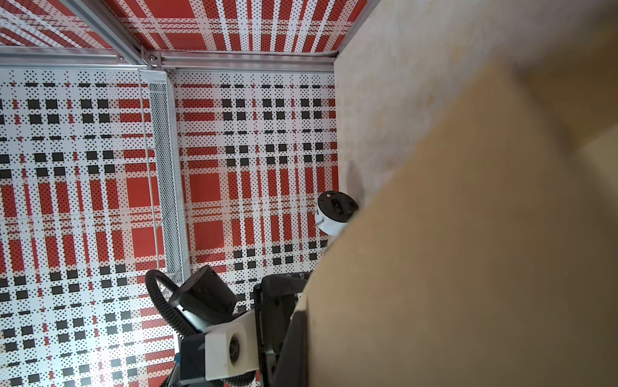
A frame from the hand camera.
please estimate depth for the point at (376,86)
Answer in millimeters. Roughly 403 millimeters.
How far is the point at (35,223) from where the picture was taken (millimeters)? 544 millimeters.
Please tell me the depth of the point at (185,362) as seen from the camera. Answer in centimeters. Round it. About 20 centimeters.
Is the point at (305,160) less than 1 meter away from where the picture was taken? yes
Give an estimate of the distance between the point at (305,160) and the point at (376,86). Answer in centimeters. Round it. 30 centimeters
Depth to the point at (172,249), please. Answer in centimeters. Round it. I'd estimate 58 centimeters.
